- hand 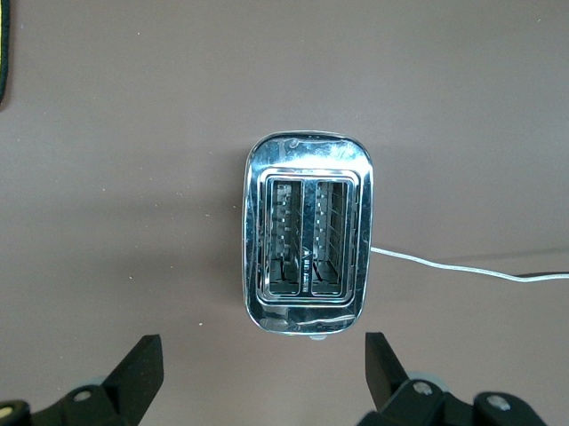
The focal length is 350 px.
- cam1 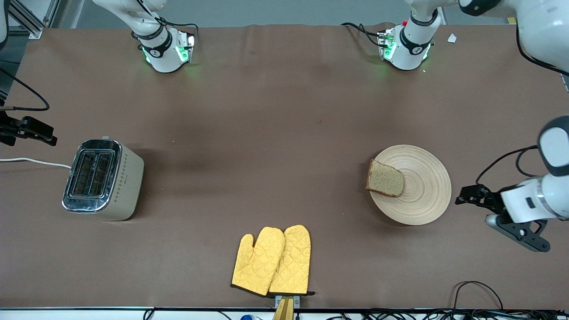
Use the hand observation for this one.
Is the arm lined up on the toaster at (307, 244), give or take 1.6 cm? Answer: no
